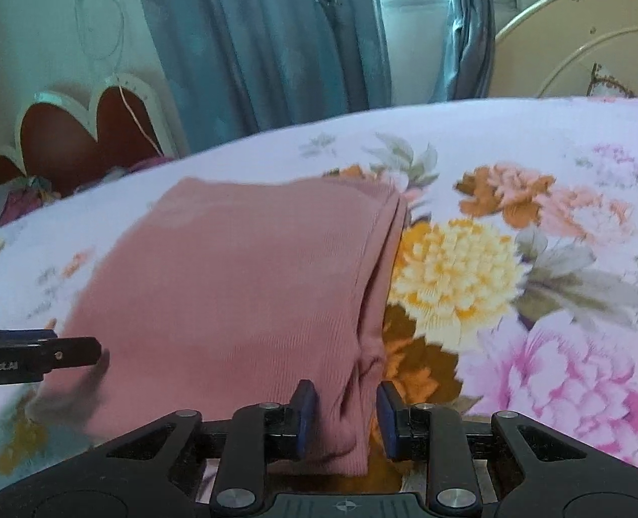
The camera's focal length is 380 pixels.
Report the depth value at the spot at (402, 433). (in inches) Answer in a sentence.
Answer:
From the lens, the spot at (402, 433) is about 3.5 in away.
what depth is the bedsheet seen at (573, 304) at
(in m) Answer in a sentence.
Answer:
The bedsheet seen at (573, 304) is at a depth of 0.196 m.
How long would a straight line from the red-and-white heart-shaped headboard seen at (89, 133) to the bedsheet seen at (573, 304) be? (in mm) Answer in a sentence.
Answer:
The 3D distance between the red-and-white heart-shaped headboard seen at (89, 133) and the bedsheet seen at (573, 304) comes to 1911 mm.
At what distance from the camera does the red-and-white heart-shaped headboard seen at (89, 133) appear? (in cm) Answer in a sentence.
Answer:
The red-and-white heart-shaped headboard seen at (89, 133) is at a depth of 148.4 cm.
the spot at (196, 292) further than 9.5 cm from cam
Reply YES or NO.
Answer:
YES
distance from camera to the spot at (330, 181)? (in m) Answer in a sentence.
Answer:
The spot at (330, 181) has a depth from the camera of 0.341 m.
